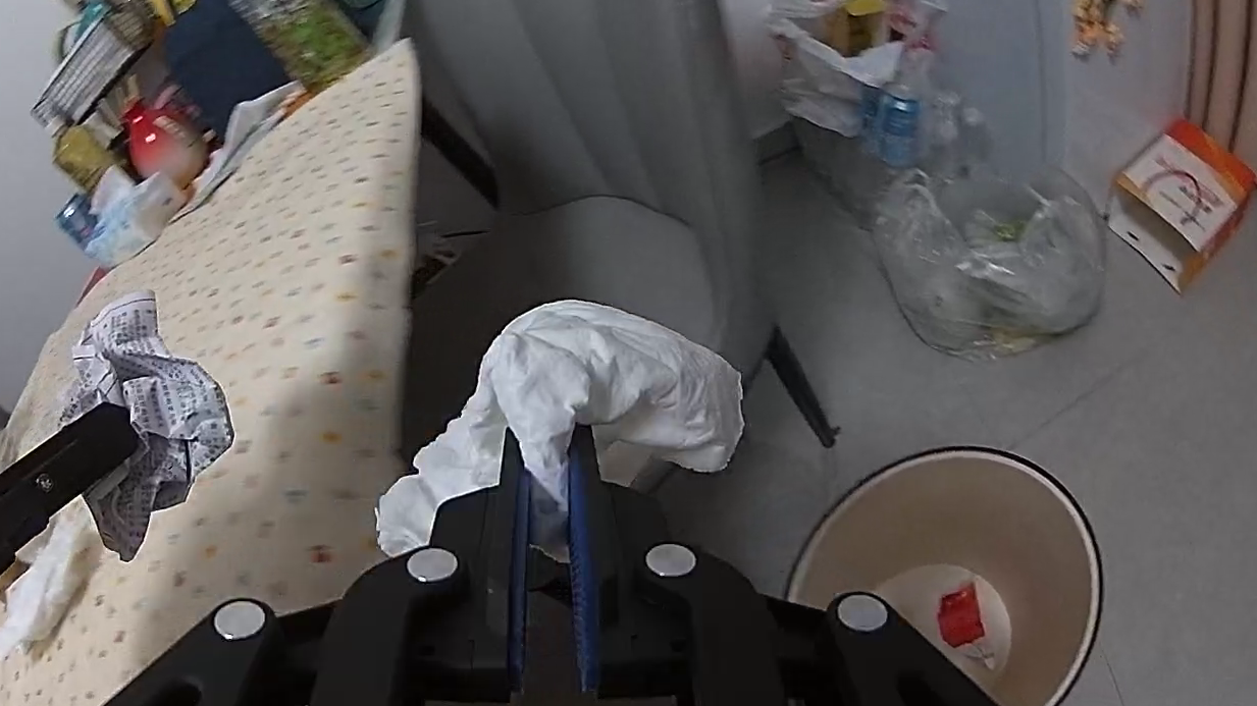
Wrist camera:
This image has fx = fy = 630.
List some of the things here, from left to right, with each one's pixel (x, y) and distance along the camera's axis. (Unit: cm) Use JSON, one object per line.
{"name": "red bottle", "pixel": [159, 141], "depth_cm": 71.3}
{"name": "clear plastic bottle", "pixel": [903, 129], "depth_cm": 78.1}
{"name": "clear plastic bottle", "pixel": [944, 158], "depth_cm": 81.3}
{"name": "red wrapper", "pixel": [960, 623], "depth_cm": 45.4}
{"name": "clear plastic bottle", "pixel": [975, 136], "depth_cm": 81.9}
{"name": "clear plastic bag", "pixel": [983, 267], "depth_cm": 69.2}

